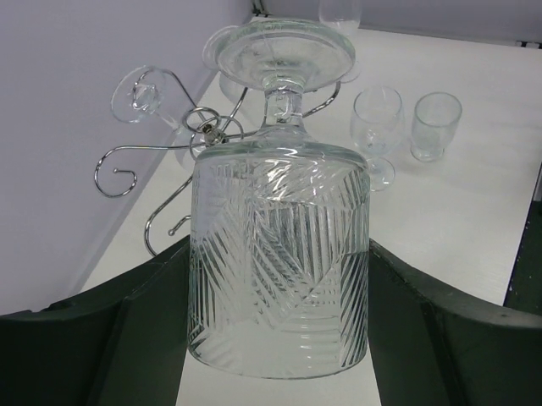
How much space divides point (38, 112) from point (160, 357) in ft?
1.955

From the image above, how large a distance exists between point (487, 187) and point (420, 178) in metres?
0.105

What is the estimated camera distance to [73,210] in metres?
0.643

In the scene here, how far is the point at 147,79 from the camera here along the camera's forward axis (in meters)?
0.360

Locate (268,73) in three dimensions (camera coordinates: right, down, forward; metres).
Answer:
(-0.002, -0.050, 0.126)

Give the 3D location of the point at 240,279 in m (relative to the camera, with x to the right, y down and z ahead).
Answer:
(-0.011, 0.023, 0.102)

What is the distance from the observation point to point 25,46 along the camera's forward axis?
495 millimetres

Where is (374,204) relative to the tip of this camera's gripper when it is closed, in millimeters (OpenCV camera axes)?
(176, -18, 439)

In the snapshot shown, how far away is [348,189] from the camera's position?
11.0 cm

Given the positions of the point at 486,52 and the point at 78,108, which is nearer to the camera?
the point at 78,108

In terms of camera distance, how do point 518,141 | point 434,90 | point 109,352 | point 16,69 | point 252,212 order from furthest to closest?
point 434,90 → point 518,141 → point 16,69 → point 252,212 → point 109,352

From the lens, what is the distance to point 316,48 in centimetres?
11.8

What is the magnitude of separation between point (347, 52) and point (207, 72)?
2.619 ft

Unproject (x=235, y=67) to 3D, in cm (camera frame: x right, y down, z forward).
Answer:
(-1.5, -5.1, 12.4)

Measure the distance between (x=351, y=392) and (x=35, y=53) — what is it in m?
0.706

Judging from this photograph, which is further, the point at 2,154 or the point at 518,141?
the point at 518,141

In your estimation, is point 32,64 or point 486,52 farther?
point 486,52

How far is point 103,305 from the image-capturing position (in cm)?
7.4

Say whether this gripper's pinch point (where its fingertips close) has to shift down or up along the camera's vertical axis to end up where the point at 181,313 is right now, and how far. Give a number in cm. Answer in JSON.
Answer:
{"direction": "down", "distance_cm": 2.0}

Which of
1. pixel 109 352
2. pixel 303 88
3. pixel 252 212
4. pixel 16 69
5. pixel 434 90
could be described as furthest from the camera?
pixel 434 90

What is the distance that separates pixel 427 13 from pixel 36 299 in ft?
3.312

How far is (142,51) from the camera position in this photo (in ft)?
2.186

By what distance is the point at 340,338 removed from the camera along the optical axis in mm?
107

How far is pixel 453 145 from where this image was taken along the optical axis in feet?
1.946

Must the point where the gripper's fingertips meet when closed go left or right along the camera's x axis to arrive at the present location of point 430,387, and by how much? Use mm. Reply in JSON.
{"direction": "right", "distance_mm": 35}

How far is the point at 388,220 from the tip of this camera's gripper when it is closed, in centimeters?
46.4

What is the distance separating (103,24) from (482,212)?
72.7 centimetres
